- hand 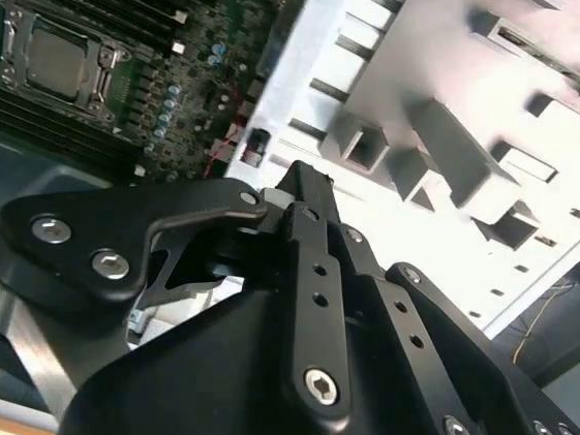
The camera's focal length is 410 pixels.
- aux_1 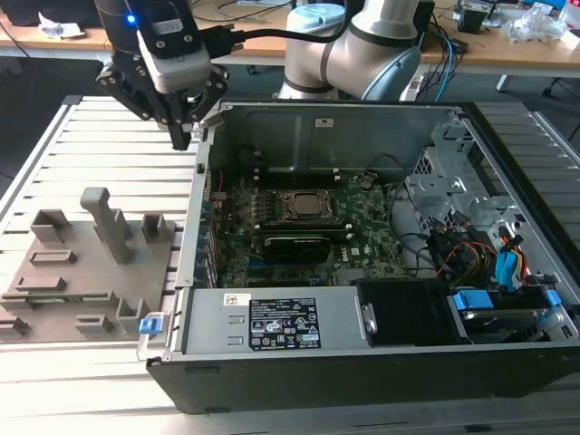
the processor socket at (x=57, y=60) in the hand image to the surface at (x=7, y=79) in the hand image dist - 5.0 cm.
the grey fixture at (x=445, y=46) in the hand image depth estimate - 32.2 cm.
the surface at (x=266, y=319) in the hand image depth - 8.5 cm.
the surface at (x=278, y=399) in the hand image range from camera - 6.5 cm.
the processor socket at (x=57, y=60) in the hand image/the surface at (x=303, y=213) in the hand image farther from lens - The processor socket at (x=57, y=60) in the hand image.
